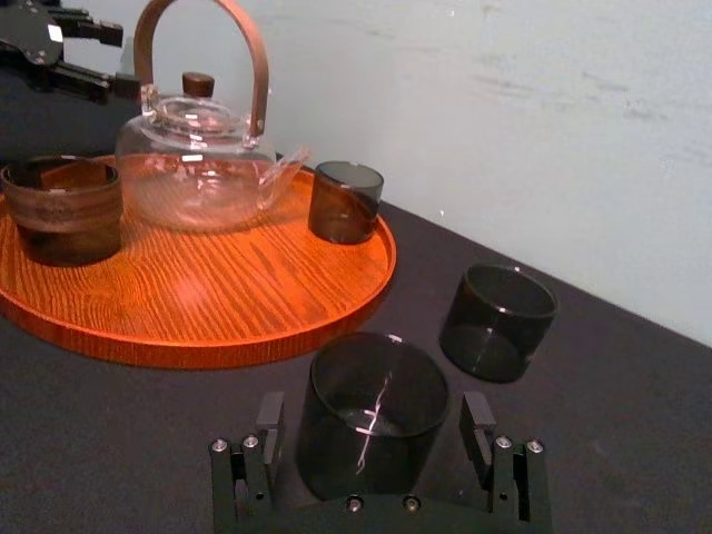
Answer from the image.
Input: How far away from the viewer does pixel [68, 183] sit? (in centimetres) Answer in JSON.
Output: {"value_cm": 33.7}
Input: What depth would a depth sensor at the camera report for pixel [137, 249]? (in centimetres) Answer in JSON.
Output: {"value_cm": 34.6}
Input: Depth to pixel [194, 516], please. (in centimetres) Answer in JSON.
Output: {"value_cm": 18.9}
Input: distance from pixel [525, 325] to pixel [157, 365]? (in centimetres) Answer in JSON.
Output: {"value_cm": 22.4}
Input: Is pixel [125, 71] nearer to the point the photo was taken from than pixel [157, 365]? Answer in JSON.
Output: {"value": false}
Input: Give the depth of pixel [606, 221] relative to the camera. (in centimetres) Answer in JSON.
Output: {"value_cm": 41.8}
